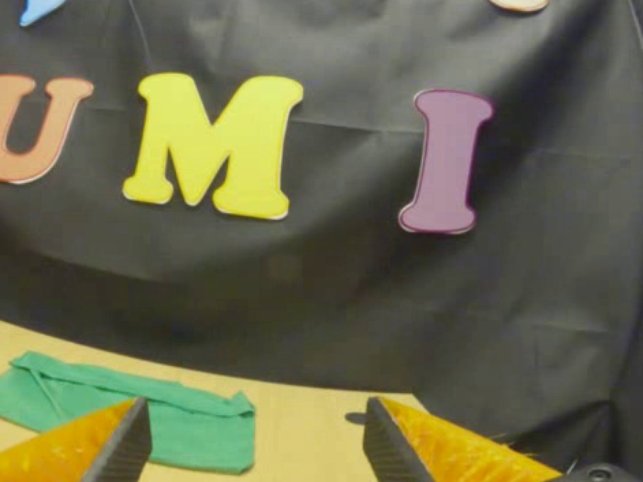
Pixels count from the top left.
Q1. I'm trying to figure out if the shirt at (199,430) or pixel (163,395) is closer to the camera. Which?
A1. shirt at (199,430)

